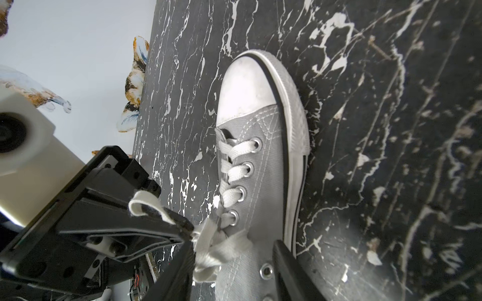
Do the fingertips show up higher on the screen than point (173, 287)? Yes.
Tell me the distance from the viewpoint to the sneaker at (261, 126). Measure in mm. The depth is 115 mm.
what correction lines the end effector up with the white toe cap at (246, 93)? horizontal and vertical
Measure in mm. Shift it 4 mm to the right and 69 mm up.
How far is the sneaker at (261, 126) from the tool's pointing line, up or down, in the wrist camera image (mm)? Approximately 52 mm up.
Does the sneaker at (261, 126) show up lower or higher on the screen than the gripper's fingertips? In the image, the sneaker at (261, 126) appears higher than the gripper's fingertips.
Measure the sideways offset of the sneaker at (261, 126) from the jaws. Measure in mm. Probably 14 mm to the right.
